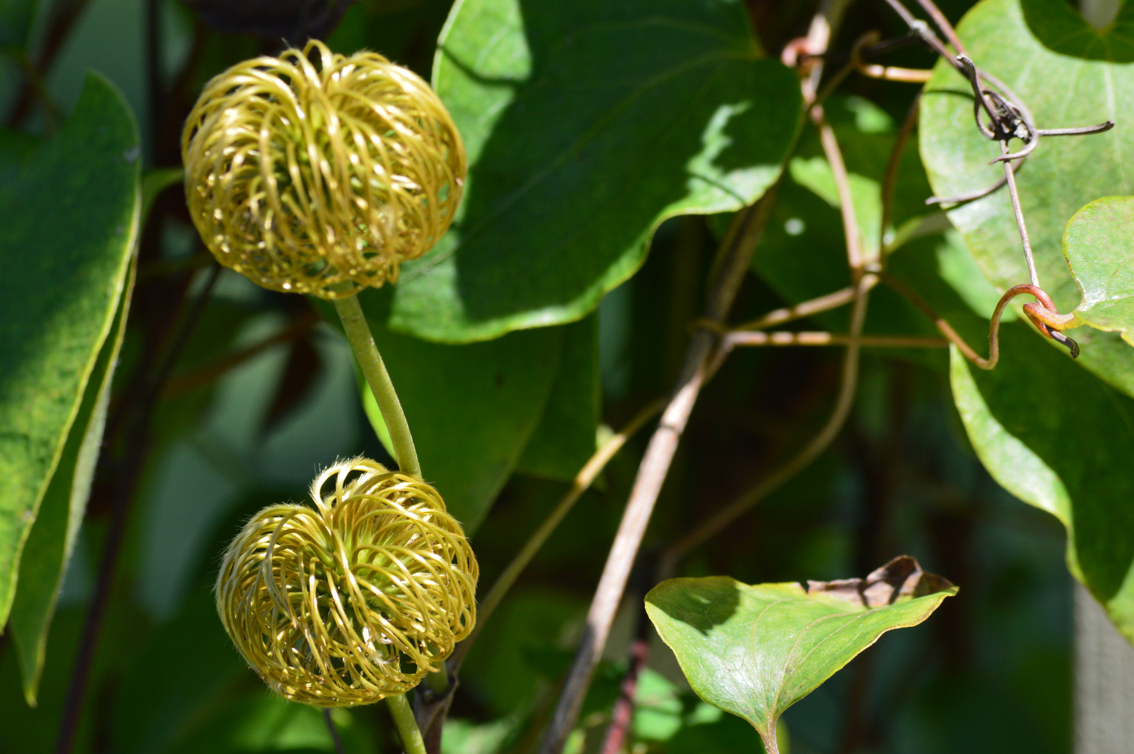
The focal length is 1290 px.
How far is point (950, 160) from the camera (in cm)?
21.6
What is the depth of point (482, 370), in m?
0.249
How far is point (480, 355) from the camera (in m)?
0.250
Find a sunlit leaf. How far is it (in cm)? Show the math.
Pixel: (784, 631)
Edges: (675, 652), (956, 591)
Apparent size = √((956 − 675)² + (652 − 591)²) = 288 px
Real size ≈ 4.3 cm
Depth = focal length × real size ÷ apparent size = 1290 × 4.3 ÷ 288 = 19.3 cm
